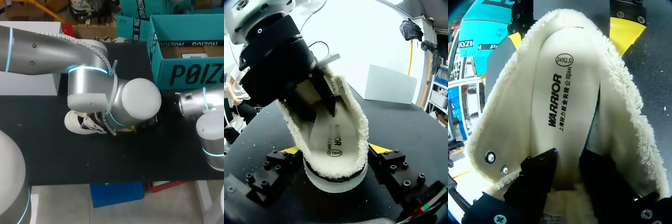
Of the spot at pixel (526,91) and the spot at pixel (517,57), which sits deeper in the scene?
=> The spot at pixel (526,91)
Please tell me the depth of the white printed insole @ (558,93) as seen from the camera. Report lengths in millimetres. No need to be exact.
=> 90 mm
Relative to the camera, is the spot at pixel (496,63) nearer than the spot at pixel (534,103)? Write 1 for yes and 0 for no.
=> 0
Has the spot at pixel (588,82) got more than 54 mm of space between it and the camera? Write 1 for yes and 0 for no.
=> 1
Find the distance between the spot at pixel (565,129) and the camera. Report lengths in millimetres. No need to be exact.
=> 93 mm
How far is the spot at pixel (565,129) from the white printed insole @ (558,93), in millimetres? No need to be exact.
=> 35 mm
